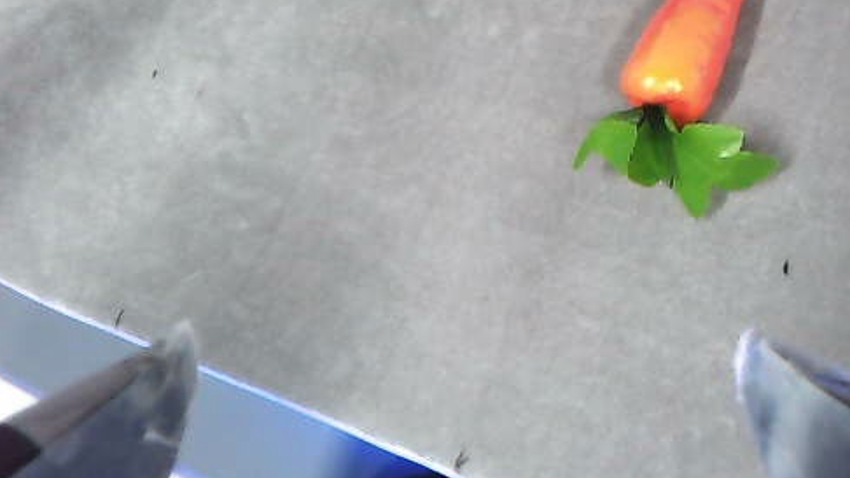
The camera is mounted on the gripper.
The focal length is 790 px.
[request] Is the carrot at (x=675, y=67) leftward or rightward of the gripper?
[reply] The carrot at (x=675, y=67)? right.
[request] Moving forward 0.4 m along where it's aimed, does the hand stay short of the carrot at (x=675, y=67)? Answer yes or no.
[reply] no
